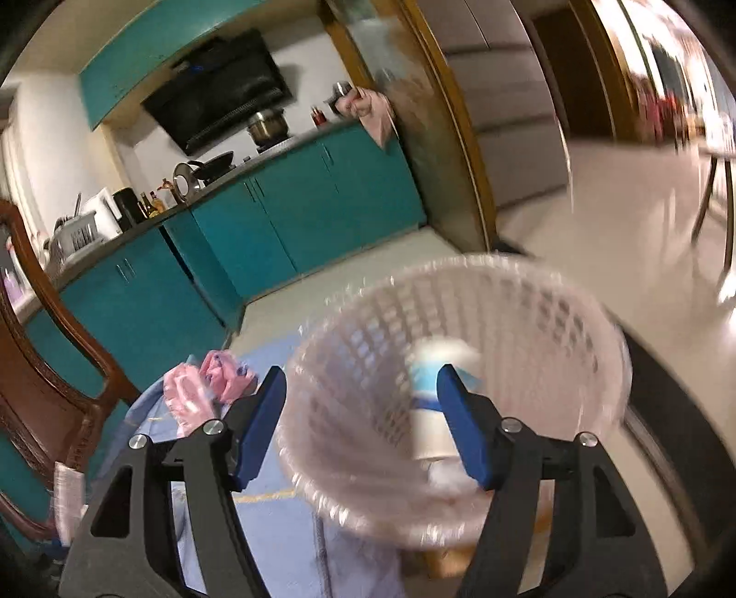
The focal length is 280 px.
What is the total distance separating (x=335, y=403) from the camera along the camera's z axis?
0.875 ft

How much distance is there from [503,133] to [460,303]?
1.502 m

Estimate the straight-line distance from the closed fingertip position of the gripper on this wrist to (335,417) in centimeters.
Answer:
15.2

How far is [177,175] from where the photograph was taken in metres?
1.583

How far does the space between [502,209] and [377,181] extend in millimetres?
768

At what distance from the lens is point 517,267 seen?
0.258 meters

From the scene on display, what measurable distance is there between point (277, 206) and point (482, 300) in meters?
1.451

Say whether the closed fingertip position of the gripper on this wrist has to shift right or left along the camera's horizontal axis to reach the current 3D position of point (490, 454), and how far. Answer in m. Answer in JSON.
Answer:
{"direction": "right", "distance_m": 0.034}

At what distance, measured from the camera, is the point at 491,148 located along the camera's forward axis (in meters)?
1.317

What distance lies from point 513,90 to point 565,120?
8.551 ft

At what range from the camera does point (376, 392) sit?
34.0 cm

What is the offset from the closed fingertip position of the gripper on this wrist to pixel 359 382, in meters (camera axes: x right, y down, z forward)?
(-0.007, 0.060, 0.190)

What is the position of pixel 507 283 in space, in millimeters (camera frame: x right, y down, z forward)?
(152, -16, 273)

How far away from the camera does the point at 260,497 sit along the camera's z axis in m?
0.197

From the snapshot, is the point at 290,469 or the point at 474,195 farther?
the point at 474,195

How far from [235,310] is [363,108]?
1.372m

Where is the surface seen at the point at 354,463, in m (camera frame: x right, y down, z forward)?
(-0.008, 0.137, 0.207)

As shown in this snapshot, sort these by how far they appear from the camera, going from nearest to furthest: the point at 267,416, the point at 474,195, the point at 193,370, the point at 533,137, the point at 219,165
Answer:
the point at 267,416, the point at 193,370, the point at 474,195, the point at 533,137, the point at 219,165

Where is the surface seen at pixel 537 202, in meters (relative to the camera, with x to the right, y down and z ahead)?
(1.109, -0.615, 1.489)

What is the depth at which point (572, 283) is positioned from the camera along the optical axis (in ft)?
0.661

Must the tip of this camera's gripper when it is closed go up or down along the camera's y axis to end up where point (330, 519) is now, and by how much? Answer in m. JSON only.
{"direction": "down", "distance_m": 0.090}

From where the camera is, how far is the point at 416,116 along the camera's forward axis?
103.4 centimetres

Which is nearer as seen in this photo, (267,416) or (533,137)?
(267,416)

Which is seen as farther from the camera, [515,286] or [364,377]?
[364,377]

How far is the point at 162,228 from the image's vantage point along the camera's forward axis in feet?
3.640

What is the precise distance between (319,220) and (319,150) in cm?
40.7

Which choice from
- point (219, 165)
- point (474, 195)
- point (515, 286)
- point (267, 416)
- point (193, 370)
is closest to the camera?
point (267, 416)
